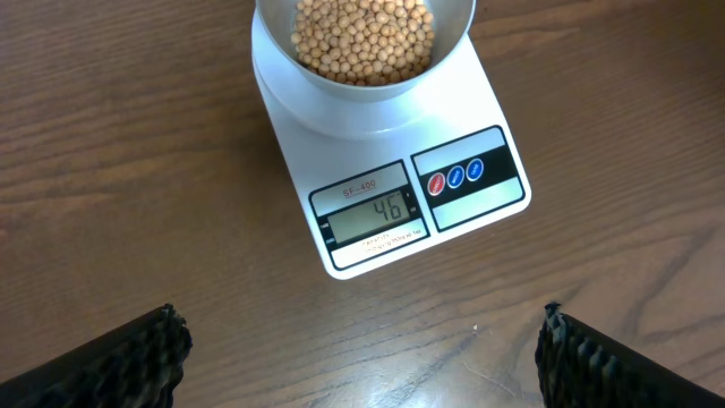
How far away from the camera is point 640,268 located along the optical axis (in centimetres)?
27.5

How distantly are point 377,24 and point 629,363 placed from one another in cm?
21.6

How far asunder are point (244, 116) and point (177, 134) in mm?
49

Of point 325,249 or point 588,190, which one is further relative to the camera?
point 588,190

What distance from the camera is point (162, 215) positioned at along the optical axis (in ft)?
0.834

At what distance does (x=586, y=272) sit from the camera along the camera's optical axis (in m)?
0.272

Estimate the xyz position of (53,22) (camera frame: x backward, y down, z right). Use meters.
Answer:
(-0.271, -0.136, -0.233)

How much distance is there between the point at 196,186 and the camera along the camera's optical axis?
25.9 cm

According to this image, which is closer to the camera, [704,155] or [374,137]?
[374,137]

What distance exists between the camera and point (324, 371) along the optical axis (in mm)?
249

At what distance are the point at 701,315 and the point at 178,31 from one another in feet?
1.464

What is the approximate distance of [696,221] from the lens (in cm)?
28.3

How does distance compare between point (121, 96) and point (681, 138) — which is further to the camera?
point (681, 138)

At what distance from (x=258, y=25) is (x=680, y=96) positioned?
33.2cm

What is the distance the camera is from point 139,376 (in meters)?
0.078

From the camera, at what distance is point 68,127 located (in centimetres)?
25.9

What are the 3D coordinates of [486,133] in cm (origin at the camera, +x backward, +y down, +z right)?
(-25.9, -5.1, 8.5)
